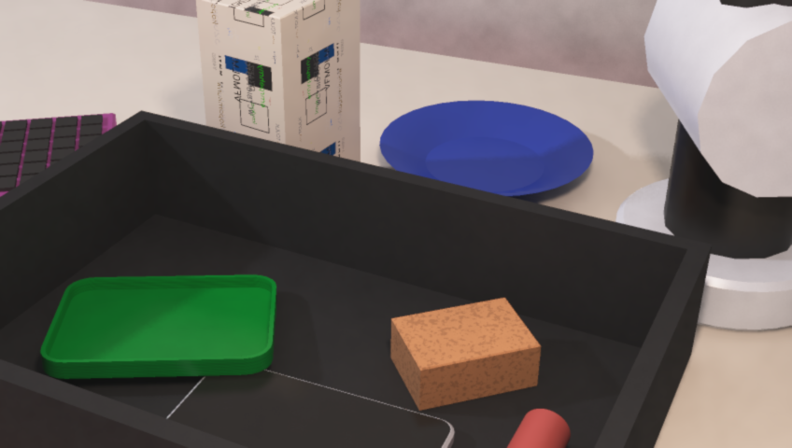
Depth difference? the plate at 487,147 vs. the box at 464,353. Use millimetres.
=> Just about 277 mm.
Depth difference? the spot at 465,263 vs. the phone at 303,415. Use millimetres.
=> Just about 95 mm.
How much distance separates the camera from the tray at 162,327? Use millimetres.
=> That's 631 mm.
